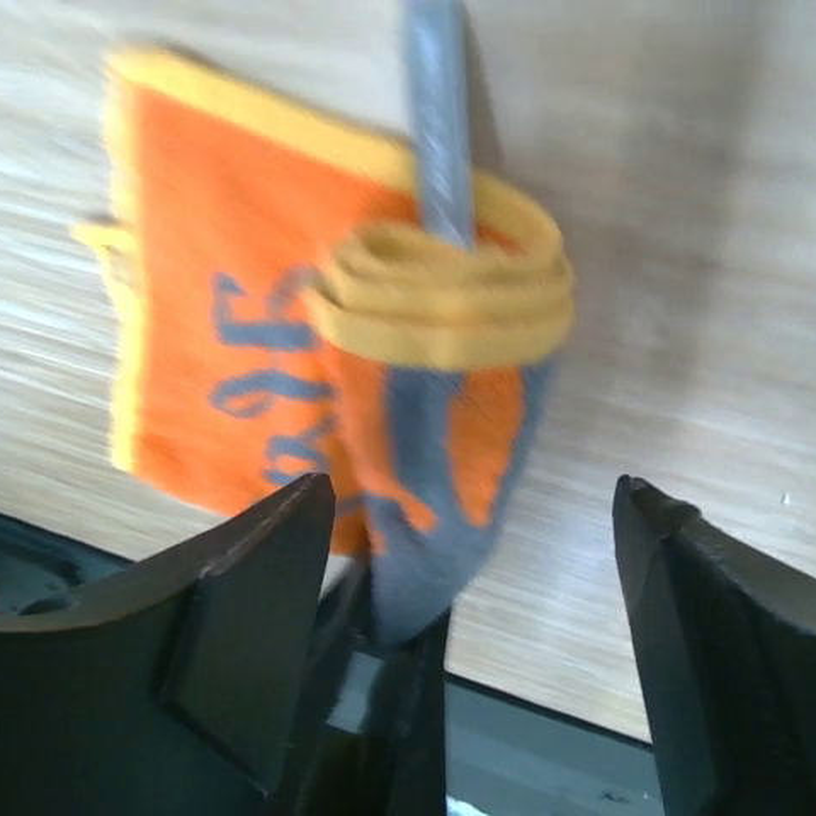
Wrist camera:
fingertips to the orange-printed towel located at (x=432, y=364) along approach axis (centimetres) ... 2.0
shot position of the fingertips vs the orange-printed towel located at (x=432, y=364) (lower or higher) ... lower
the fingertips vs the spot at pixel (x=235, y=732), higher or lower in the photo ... higher
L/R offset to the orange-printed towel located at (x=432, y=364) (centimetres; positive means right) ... -0.8
